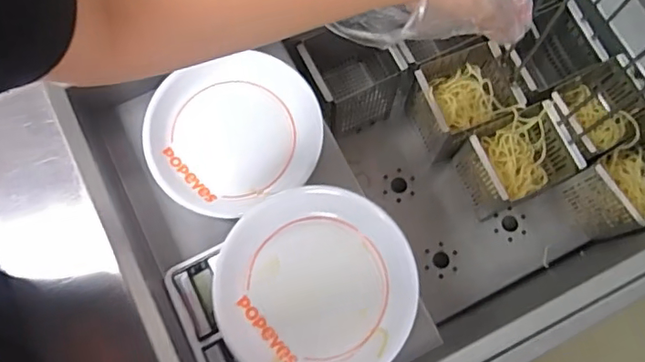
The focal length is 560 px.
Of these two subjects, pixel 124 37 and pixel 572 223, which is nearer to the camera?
pixel 124 37

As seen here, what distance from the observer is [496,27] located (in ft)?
1.399

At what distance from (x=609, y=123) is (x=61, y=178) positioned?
61.4cm

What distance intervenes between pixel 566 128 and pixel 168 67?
455 millimetres

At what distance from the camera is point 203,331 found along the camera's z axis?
0.513 meters

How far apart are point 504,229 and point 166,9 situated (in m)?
0.538

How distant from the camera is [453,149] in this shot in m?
0.720

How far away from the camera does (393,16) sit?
0.431 m

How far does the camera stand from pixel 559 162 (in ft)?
2.075

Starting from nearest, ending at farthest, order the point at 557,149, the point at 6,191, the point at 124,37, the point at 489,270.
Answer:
the point at 124,37 < the point at 6,191 < the point at 557,149 < the point at 489,270

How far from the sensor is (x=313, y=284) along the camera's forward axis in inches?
20.13

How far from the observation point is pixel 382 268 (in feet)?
1.657

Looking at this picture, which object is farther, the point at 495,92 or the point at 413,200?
the point at 413,200

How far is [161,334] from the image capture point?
479 millimetres

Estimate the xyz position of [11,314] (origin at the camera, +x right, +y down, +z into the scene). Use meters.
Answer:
(-0.234, 0.100, 0.420)

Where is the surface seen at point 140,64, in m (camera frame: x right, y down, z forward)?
(-0.112, -0.071, 0.340)

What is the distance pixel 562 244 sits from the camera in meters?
0.706

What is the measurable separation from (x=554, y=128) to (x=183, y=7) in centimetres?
46.3

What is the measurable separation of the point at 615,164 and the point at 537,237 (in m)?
0.128

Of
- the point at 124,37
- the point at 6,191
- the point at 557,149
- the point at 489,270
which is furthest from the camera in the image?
the point at 489,270

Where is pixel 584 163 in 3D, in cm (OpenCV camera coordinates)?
(28.3, -1.9, 60.0)

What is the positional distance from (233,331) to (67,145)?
0.729 ft
